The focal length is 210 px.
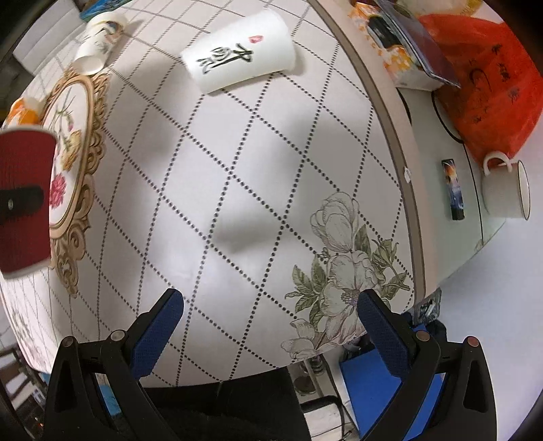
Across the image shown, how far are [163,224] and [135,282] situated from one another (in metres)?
0.11

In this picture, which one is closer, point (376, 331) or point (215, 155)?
point (376, 331)

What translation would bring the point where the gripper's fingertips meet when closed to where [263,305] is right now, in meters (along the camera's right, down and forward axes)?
(-0.010, 0.069, 0.149)

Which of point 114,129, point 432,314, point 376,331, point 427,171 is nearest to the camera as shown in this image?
point 376,331

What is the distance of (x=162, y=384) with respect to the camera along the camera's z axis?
0.877ft

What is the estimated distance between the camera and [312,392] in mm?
1302

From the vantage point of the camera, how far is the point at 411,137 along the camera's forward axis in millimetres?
283

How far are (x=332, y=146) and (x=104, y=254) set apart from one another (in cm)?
39.5

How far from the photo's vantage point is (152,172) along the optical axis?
0.26 meters

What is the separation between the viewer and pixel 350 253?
286 mm

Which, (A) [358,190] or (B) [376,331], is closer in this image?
(B) [376,331]

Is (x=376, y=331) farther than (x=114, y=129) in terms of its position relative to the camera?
No

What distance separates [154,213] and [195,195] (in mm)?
67

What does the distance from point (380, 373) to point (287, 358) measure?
0.71 meters

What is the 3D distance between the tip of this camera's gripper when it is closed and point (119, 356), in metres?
0.10

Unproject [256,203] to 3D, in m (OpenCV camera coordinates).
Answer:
(-0.018, -0.035, 0.272)

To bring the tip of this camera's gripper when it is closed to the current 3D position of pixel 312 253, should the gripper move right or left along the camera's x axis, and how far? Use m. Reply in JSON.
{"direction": "right", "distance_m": 0.058}

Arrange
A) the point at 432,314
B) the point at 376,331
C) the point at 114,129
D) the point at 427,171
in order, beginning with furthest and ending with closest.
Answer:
the point at 432,314, the point at 427,171, the point at 114,129, the point at 376,331

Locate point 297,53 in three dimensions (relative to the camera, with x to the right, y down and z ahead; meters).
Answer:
(0.048, -0.306, 0.261)

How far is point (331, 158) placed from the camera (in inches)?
10.91

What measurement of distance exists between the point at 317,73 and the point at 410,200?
26.4 cm

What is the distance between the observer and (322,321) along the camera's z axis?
0.939ft

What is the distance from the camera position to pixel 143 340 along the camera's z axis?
2.53 inches

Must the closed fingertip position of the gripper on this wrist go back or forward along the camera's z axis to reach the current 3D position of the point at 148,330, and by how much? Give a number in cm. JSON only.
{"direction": "back", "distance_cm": 5.9}

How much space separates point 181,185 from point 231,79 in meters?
0.16

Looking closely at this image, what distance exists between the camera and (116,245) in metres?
0.26

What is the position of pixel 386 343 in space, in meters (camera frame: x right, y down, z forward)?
(0.052, 0.050, 0.071)
